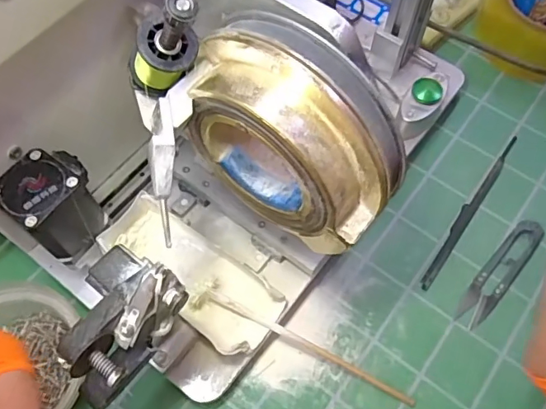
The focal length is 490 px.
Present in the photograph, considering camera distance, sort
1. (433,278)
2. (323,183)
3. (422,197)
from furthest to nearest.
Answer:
1. (422,197)
2. (433,278)
3. (323,183)

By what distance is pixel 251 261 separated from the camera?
1.143 feet

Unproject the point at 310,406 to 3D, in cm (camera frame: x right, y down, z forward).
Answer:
(2.5, 13.6, 32.9)

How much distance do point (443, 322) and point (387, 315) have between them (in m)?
0.040

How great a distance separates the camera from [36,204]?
276 millimetres

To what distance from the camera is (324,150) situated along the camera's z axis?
20.8cm

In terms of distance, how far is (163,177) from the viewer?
222 mm

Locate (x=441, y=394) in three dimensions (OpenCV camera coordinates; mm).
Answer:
(114, 129, 333)

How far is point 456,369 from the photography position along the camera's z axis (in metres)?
0.341

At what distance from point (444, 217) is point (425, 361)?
11.6cm

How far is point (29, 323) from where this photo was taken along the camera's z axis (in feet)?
1.088

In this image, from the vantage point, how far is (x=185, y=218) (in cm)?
36.9

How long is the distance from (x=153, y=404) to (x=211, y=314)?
71 mm

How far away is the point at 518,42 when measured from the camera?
439mm

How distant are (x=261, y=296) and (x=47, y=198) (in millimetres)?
150

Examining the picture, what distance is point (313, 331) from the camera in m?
0.352

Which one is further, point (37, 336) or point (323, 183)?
point (37, 336)

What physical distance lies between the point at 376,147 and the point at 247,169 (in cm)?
8.3

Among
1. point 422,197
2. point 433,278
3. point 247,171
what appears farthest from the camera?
point 422,197

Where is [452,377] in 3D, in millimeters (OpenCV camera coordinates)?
(124, 119, 338)

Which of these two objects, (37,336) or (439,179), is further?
(439,179)

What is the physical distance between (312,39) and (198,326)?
8.05 inches

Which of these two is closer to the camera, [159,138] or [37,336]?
[159,138]
